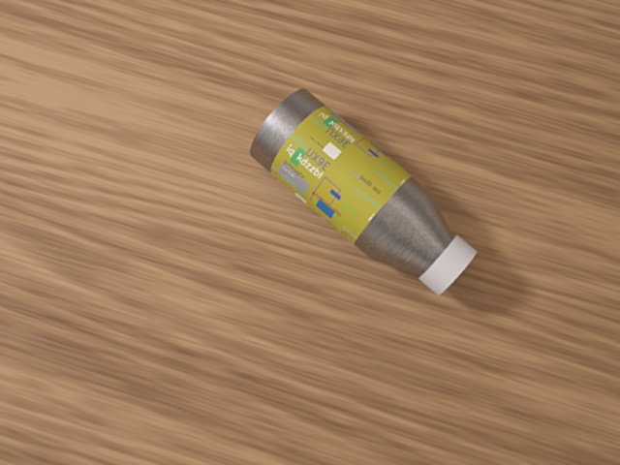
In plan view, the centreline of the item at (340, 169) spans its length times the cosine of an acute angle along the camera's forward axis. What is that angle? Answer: 48 degrees
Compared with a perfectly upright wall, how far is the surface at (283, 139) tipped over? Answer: 63 degrees
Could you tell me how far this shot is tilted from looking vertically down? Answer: 12 degrees
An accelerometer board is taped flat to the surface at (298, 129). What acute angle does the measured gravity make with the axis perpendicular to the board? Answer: 5 degrees
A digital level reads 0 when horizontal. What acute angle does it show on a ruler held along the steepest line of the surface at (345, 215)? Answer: 52 degrees
